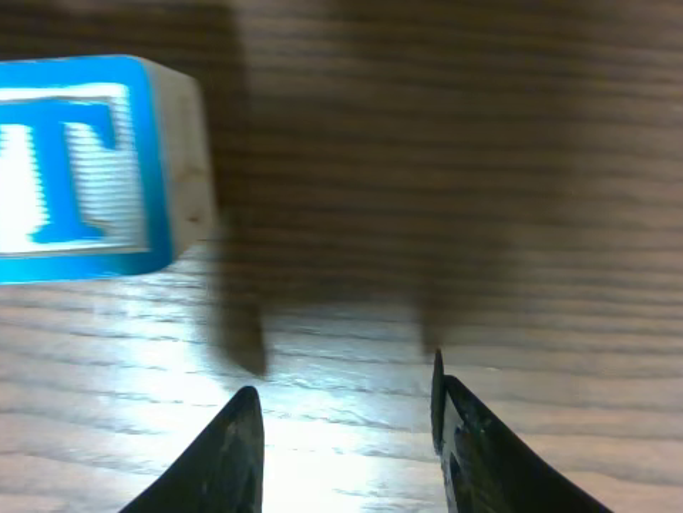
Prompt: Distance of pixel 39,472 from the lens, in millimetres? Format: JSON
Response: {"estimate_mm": 110}

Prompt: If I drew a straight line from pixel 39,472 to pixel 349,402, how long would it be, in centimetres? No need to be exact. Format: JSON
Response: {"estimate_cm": 8}

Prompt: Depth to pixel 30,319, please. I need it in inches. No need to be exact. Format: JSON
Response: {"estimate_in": 4}

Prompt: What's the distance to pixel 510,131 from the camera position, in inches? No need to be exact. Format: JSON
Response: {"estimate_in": 4}

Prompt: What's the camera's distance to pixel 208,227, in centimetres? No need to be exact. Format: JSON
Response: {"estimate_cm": 9}

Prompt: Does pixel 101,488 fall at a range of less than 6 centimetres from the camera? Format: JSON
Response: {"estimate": false}

